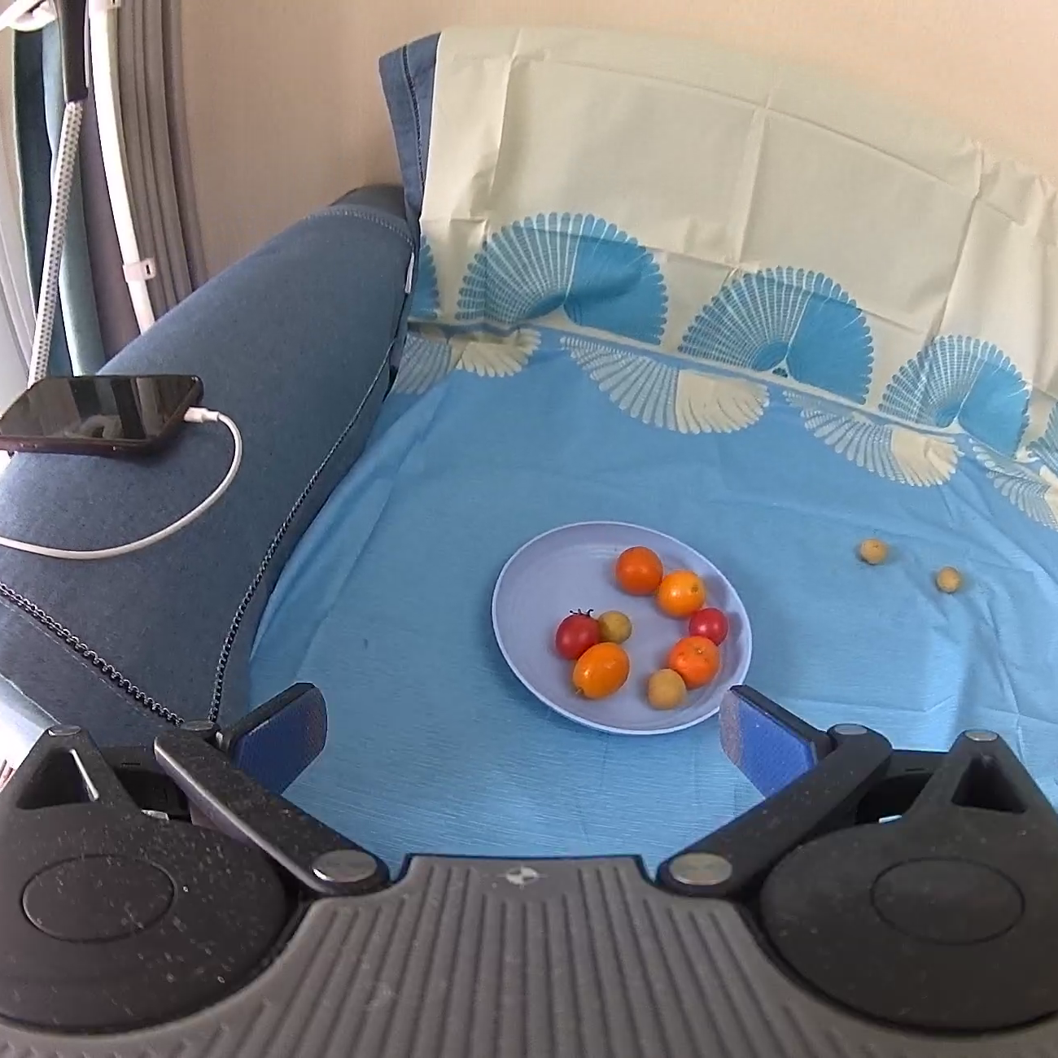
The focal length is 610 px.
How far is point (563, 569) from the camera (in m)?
0.480
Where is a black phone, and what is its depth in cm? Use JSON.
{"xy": [85, 413], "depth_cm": 31.1}
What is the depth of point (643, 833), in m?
0.343
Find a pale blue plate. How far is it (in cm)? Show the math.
Pixel: (559, 574)
Endpoints: (495, 586), (746, 670)
Size in the image = sqrt((746 - 495)^2 + (670 - 586)^2) = 265 px
Physical size ≈ 19.6 cm
Distance = focal length * physical size / size in the image = 610 * 19.6 / 265 = 45.1 cm
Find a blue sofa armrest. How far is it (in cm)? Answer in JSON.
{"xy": [125, 648], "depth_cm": 26.3}
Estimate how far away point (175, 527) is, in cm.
28.6
